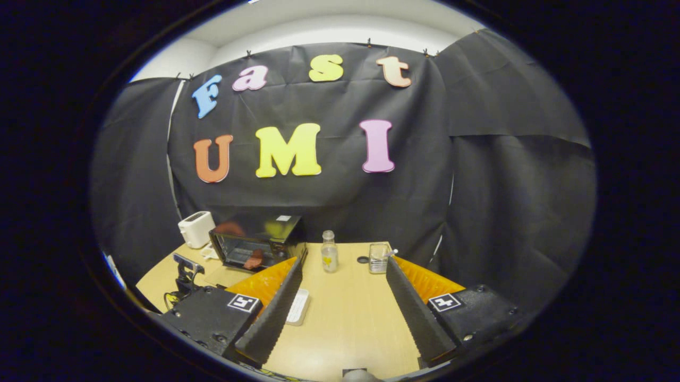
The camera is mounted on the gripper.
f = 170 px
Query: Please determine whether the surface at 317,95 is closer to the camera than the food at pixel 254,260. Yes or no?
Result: No
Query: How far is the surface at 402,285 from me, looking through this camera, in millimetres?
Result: Approximately 99 millimetres
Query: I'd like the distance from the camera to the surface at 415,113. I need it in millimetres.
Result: Approximately 752 millimetres
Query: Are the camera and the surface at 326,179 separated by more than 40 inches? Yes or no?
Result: No
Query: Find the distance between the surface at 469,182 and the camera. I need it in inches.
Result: Approximately 26.2 inches
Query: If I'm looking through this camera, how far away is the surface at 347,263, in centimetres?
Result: Approximately 63.9 centimetres
